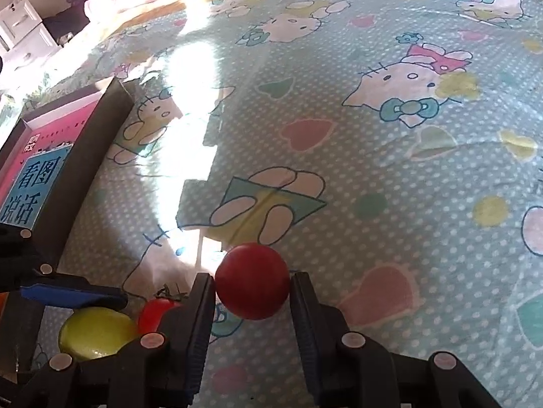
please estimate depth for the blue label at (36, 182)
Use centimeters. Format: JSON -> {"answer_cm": 28.5}
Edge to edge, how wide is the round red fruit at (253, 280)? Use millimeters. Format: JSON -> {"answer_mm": 29}
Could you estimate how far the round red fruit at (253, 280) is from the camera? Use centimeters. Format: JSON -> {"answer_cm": 10.9}
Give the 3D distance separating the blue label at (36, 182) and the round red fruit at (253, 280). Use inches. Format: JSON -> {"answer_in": 12.0}
